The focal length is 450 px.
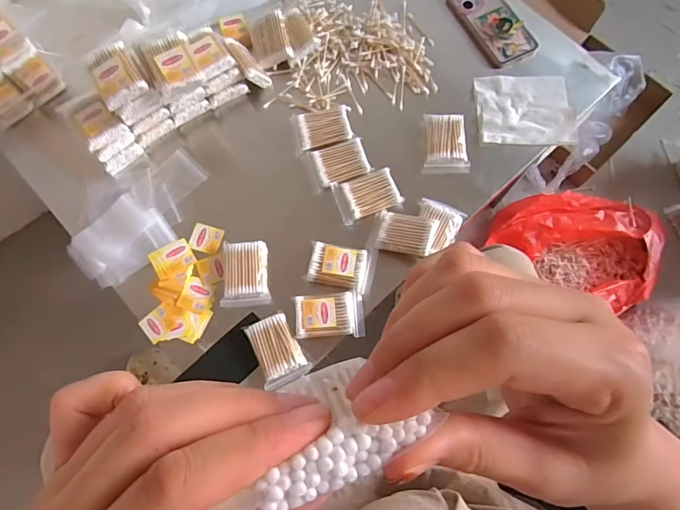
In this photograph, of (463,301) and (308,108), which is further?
(308,108)

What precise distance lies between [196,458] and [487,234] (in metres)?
1.03

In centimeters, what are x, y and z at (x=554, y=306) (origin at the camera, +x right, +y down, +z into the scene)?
(6.8, 1.7, 14.3)

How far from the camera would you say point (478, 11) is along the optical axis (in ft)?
2.39

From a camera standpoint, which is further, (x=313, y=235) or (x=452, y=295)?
(x=313, y=235)

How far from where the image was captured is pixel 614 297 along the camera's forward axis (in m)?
0.94

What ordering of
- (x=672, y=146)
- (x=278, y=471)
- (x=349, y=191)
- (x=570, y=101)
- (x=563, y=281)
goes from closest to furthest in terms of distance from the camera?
(x=278, y=471) < (x=349, y=191) < (x=570, y=101) < (x=563, y=281) < (x=672, y=146)

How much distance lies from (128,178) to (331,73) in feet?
1.12

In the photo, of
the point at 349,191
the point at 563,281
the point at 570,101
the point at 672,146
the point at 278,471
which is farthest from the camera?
the point at 672,146

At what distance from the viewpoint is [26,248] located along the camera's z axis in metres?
1.06

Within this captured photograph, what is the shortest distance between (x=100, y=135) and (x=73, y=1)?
0.28 metres

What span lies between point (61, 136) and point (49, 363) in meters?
0.61

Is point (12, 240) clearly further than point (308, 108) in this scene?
Yes

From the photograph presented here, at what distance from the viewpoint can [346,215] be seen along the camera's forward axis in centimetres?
62.8

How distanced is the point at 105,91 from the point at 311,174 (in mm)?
281

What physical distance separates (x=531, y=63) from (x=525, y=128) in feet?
0.47

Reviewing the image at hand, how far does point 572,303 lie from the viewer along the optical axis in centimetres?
14.6

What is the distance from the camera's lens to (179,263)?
0.60m

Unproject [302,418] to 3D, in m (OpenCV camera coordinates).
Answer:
(-0.012, 0.051, 0.136)

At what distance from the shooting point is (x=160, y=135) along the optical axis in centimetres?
65.2

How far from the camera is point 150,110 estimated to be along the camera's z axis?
2.041ft

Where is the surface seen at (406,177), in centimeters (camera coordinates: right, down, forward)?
(9.6, -11.2, 65.7)

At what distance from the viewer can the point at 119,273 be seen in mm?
610
